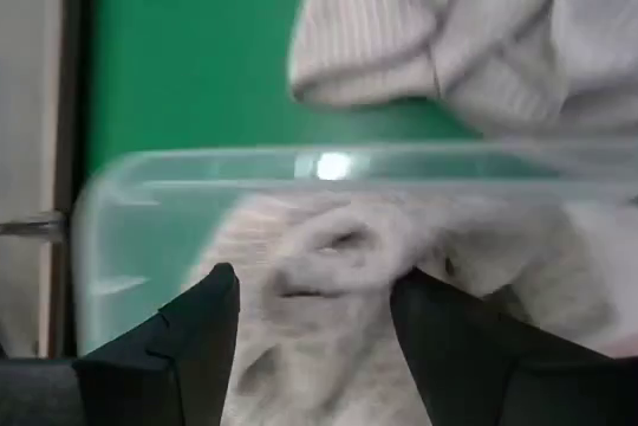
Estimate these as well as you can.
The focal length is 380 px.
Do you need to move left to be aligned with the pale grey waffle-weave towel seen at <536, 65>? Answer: No
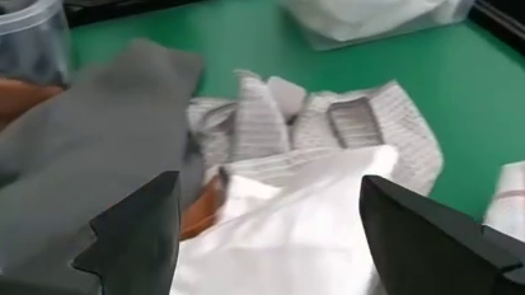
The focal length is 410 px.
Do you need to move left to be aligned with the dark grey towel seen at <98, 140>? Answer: Yes
